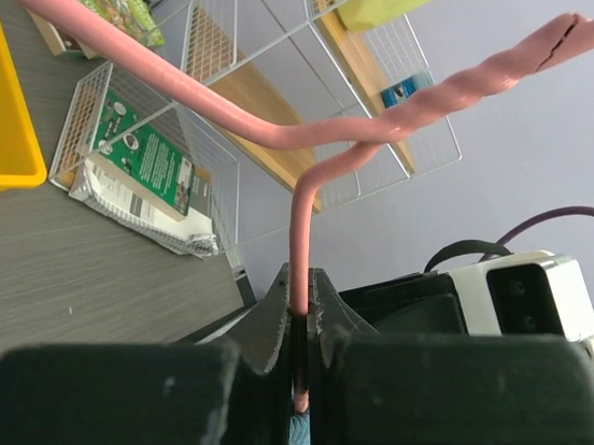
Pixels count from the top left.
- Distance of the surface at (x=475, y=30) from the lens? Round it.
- 0.72 m.
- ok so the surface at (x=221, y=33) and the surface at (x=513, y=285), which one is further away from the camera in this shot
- The surface at (x=221, y=33).
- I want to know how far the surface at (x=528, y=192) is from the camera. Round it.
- 0.72 m.
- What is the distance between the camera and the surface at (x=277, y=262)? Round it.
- 0.93 m.
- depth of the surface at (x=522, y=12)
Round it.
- 0.69 m.
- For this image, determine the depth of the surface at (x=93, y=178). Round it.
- 0.60 m.
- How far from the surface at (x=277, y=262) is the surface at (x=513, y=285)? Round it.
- 0.75 m.
